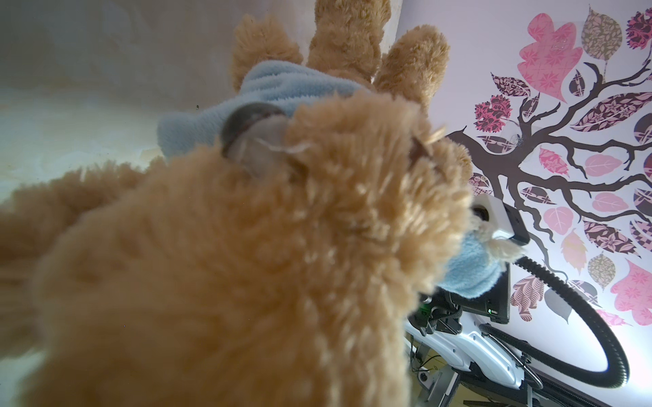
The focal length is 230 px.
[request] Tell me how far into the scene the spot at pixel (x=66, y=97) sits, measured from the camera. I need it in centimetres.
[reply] The depth is 11.5 cm.
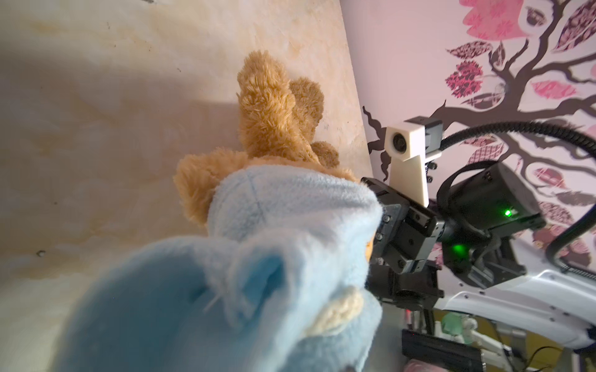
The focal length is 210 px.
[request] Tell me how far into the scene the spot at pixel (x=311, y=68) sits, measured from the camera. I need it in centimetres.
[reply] The depth is 43.1 cm.
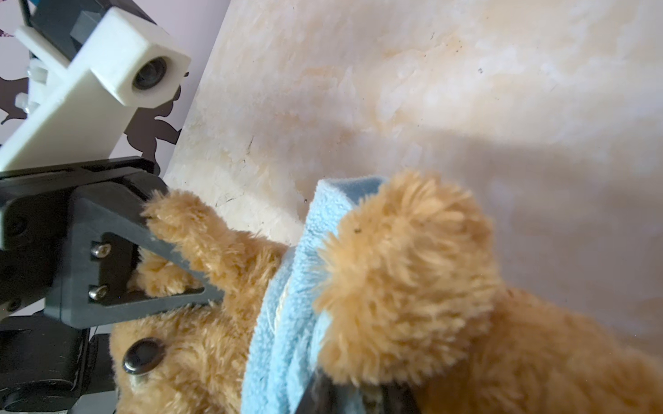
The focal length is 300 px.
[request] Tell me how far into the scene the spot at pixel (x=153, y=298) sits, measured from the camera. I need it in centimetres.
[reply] The depth is 15.6 cm.
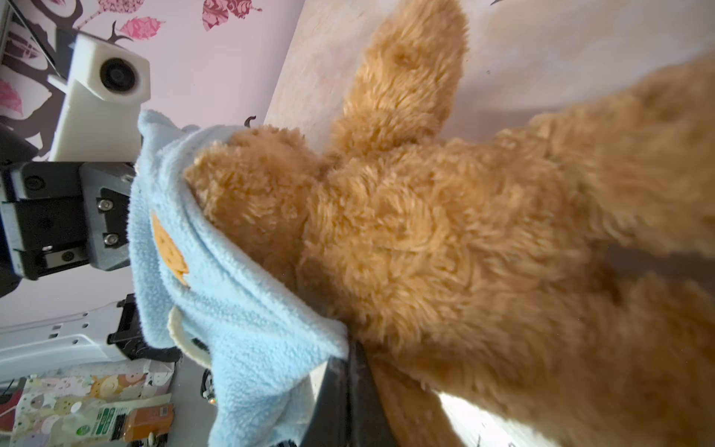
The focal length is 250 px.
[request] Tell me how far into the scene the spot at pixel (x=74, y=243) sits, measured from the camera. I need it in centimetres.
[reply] The depth is 16.6 cm.
